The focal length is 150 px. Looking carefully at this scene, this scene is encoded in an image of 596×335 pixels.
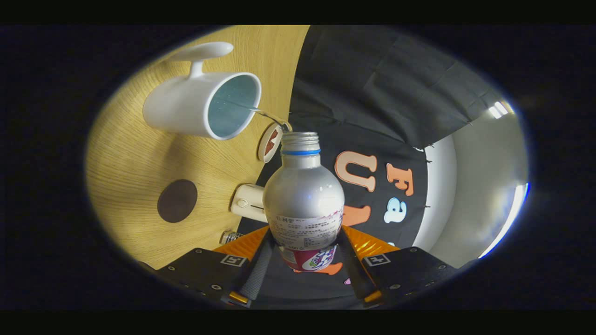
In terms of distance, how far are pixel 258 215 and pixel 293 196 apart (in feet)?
1.281

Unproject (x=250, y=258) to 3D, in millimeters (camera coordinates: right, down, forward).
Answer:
(-35, 64, 81)

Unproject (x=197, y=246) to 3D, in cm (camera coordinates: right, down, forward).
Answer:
(-24.5, 19.4, 25.0)

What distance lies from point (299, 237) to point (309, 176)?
51 millimetres

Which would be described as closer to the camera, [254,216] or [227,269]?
[227,269]

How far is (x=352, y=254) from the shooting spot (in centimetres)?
8.8

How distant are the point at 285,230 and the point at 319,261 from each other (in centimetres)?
5.3

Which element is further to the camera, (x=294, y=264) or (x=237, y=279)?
(x=294, y=264)

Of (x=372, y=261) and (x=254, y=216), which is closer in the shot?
(x=372, y=261)

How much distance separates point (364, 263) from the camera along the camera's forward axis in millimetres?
70

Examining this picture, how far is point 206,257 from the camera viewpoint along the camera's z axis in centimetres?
6.6

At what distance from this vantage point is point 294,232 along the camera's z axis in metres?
0.101

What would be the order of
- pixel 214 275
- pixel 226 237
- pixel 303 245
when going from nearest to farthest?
pixel 214 275
pixel 303 245
pixel 226 237

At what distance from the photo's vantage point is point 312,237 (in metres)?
0.101

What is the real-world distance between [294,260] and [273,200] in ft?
0.228

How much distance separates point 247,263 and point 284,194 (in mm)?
57

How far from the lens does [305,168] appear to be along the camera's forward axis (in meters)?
0.102

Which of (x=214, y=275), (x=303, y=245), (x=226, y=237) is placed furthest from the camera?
(x=226, y=237)

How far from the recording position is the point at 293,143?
0.317 ft

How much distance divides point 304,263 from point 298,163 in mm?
99

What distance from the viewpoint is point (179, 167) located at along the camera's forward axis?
14.8 centimetres

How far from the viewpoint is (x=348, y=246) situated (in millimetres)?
100

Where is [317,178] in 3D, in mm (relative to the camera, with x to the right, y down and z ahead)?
(9, 4, 100)
